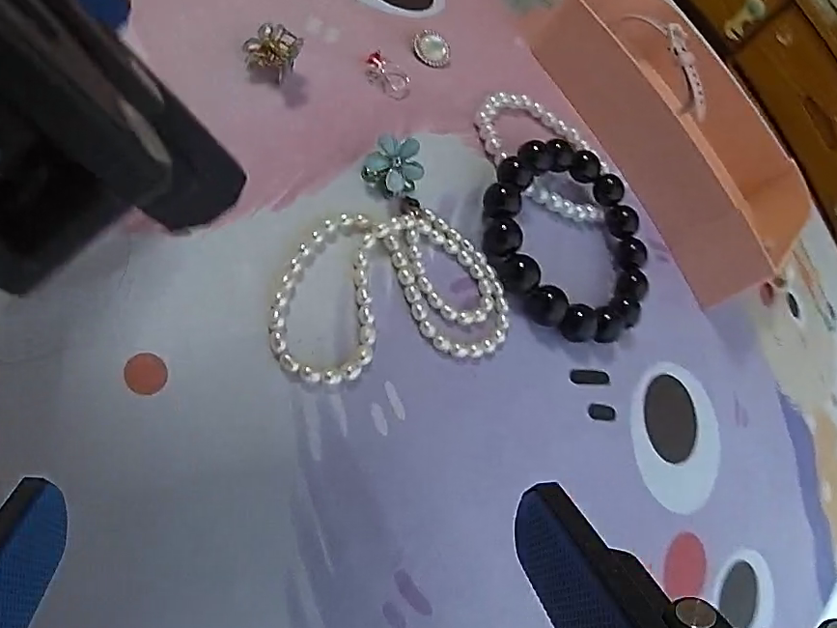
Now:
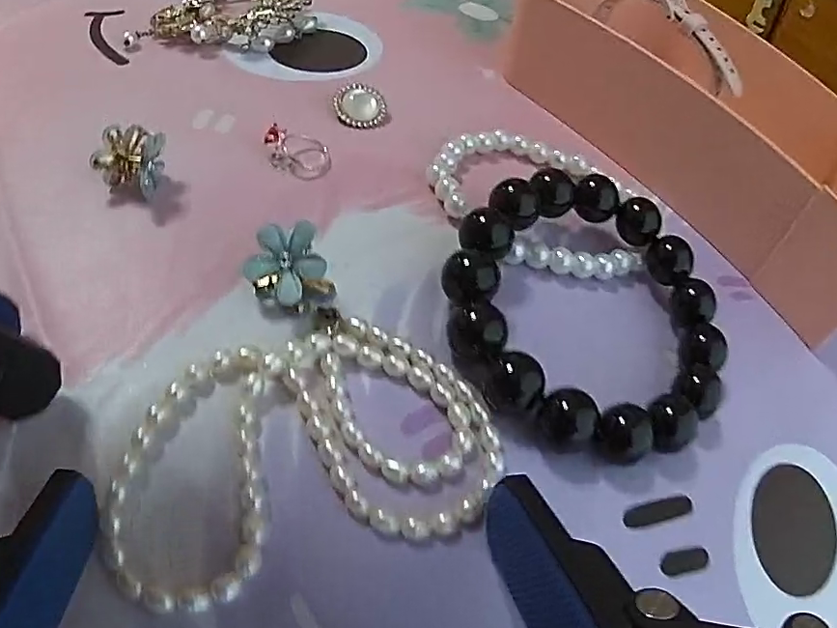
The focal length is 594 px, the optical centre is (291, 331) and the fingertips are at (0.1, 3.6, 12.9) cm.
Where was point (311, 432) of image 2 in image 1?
[400, 279]
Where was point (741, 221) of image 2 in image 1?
[675, 210]
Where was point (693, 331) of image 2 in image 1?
[628, 272]
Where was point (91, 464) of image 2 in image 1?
[257, 276]
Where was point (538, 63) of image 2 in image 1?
[562, 51]
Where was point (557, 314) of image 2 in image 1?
[546, 236]
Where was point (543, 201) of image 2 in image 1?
[553, 161]
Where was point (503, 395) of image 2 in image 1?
[511, 279]
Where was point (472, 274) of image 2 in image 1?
[504, 199]
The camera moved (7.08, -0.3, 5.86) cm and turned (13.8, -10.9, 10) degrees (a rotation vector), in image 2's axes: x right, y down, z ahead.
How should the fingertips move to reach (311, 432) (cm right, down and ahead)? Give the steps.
Same point in image 1: (400, 279)
Lens distortion: small
Corrected for the turn = (400, 279) rotated by (-13.8, 10.9, -10) degrees = (525, 394)
Parallax in x = 525 - 311 = 214 px
Pixels from centre = 525 - 291 = 234 px
Depth = (focal length * move right - pixels from centre * move ahead) / parallax = (594 * 7.08 - 234 * 5.86) / 214 = (4205.52 - 1371.24) / 214 = 2834.28 / 214 = 13.2 cm
Right of the camera = (x - centre x) * depth / focal length = (311 - 291) * 13.2 / 594 = 0.4 cm
Down from the camera = (y - centre y) * depth / focal length = (432 - 331) * 13.2 / 594 = 2.2 cm
Offset = (right, down, depth) - fingertips = (0.4, 2.2, 13.2) - (0.1, 3.6, 12.9) = (0.3, -1.4, 0.3) cm
Would closing now pinch that exact spot? maybe
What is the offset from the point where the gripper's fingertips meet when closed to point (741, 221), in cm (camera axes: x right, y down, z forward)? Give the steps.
Same point in image 1: (675, 210)
Lens distortion: too large to triangulate
Depth: about 15.9 cm
Right of the camera: about 15.6 cm
Down from the camera: about -3.8 cm
Offset = (right, down, depth) - fingertips = (15.6, -3.8, 15.9) - (0.1, 3.6, 12.9) = (15.5, -7.4, 3.0) cm
Would closing now pinch that exact spot? no
